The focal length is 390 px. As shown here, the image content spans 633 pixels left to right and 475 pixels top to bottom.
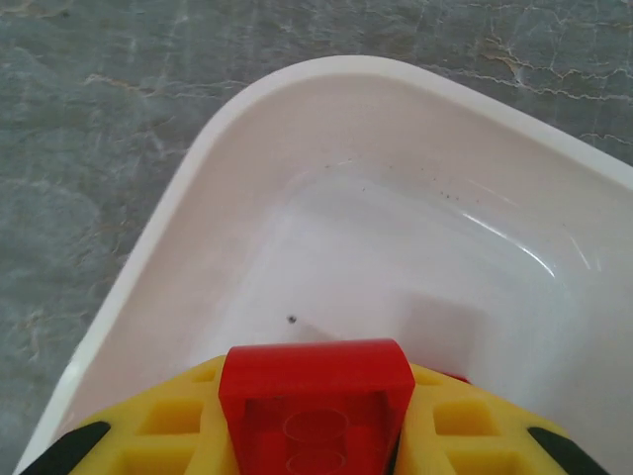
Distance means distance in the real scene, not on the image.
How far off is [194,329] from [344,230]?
74 millimetres

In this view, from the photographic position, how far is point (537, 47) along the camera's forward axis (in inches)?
6.53

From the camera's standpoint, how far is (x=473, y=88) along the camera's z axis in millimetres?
167

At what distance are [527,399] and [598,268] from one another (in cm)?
5.9

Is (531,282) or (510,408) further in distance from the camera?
(531,282)

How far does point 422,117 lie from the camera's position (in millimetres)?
114

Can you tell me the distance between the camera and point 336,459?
0.072m

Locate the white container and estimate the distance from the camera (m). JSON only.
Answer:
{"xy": [169, 238], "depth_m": 0.112}

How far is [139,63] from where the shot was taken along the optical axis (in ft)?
0.591

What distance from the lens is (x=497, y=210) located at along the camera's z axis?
14.4cm

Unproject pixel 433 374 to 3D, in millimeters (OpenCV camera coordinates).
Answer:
(25, 28, 80)

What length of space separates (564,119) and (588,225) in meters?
0.067

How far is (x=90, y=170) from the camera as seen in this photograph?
0.589ft

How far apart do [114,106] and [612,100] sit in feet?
0.720

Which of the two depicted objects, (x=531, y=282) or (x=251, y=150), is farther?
(x=531, y=282)

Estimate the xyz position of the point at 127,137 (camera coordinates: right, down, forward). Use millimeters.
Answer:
(-85, -47, 179)

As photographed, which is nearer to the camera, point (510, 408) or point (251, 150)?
point (510, 408)

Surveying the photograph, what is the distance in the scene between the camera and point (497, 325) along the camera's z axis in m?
0.156
